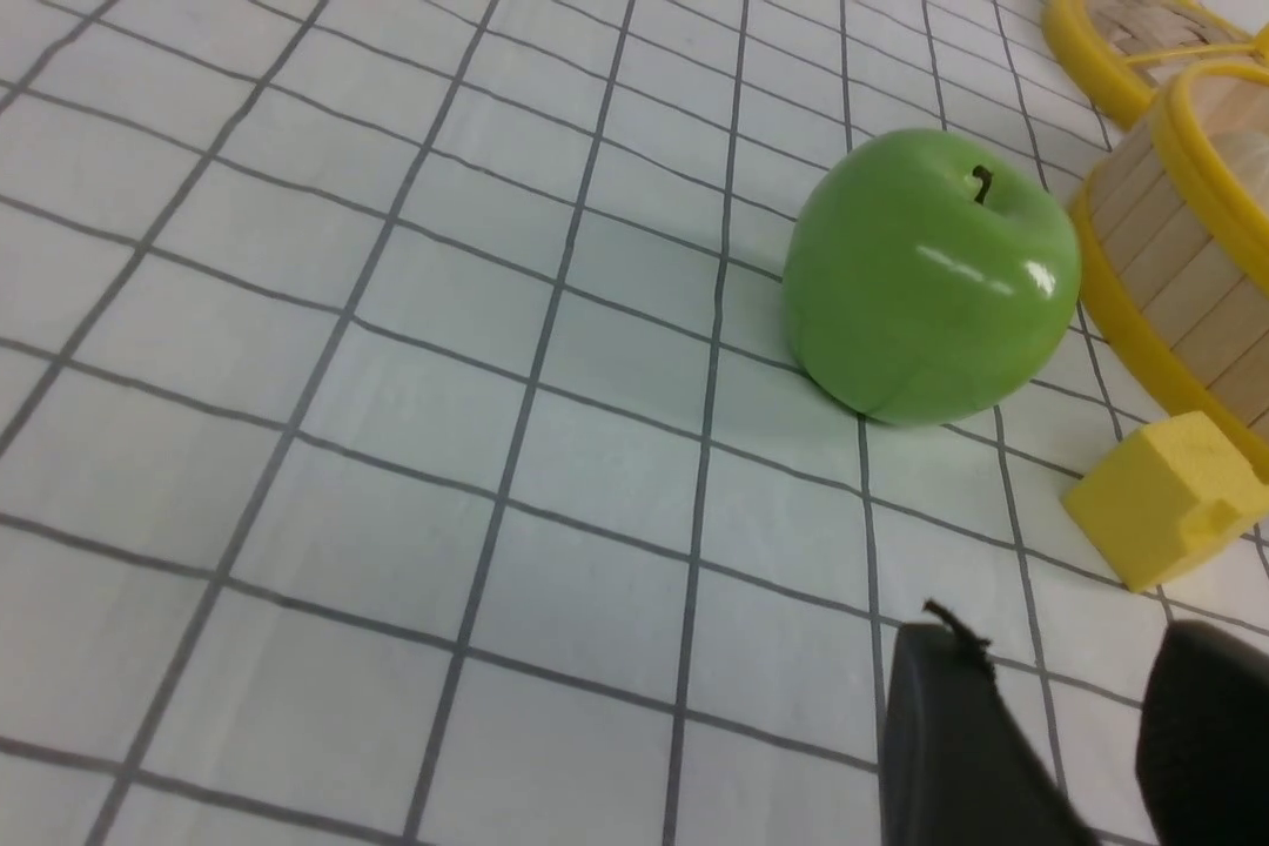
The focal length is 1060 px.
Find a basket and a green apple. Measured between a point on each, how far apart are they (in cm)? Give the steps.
Basket: pixel (1235, 307), depth ≈ 35.6 cm
Green apple: pixel (932, 268), depth ≈ 27.0 cm
Offset in the image plane ≈ 12.4 cm
Depth offset = 35.6 - 27.0 = 8.6 cm
Straight-line distance = √(offset in the image plane² + depth offset²) = √(12.4² + 8.6²) = 15.1 cm
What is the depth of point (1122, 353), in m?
0.391
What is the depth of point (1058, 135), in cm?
50.3
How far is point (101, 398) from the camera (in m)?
0.226
